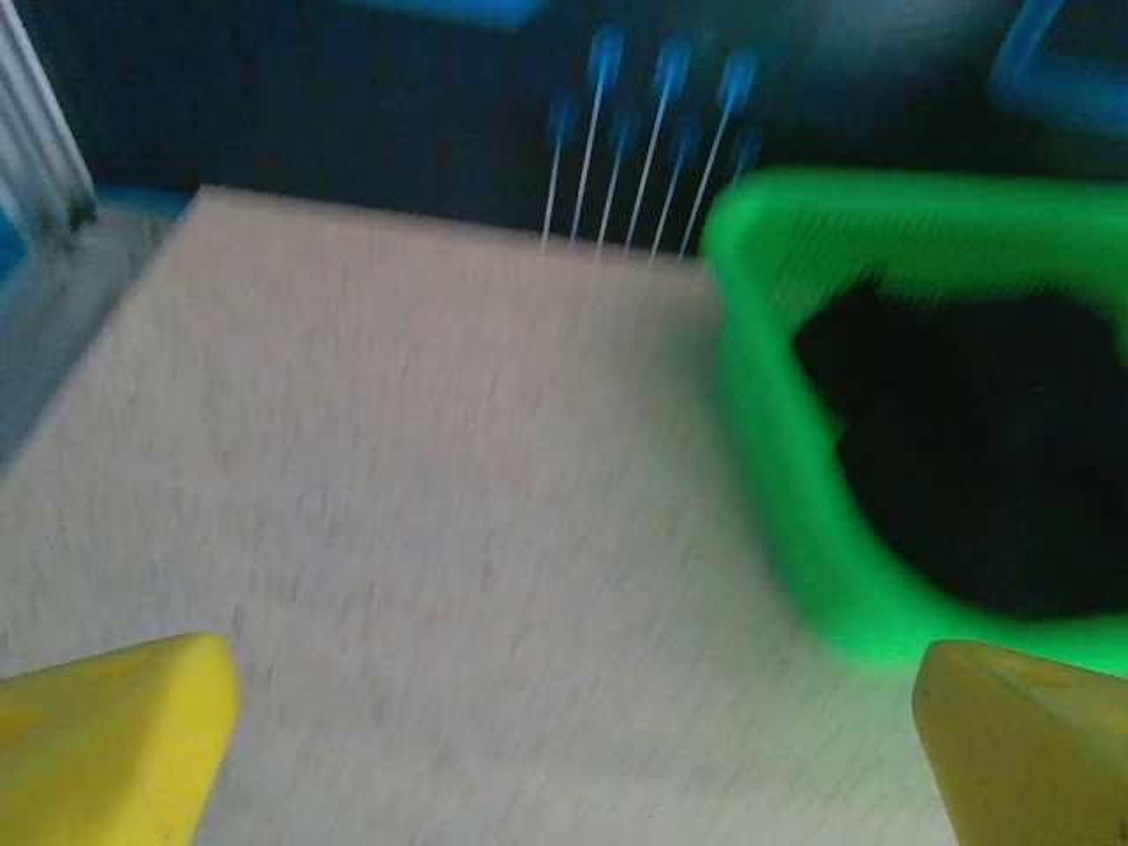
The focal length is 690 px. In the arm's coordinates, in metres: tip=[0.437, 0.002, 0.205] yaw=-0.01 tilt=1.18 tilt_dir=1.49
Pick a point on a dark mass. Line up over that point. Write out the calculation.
Dark mass: pixel (987, 459)
Where the gripper would land: below the picture
Gap right in the picture ≈ 0.186 m
Gap up in the picture ≈ 0.137 m
Picture right, in the arm's axes = (cos(yaw), sin(yaw)) = (cos(-0.01), sin(-0.01)) = (1.000, -0.010)
Picture up, in the arm's axes = (-sin(yaw), cos(yaw)) = (0.010, 1.000)
Move = gap right · picture right + gap up · picture up = 0.186 · (1.000, -0.010) + 0.137 · (0.010, 1.000) = (0.187, 0.135) m
Goal = tip + move = (0.437, 0.002) + (0.187, 0.135) = (0.624, 0.137) m
Length of the move = √(0.187² + 0.135²) = 0.231 m
Lined up before moving (within 0.02 m)? 0.231 ≥ 0.02, so no
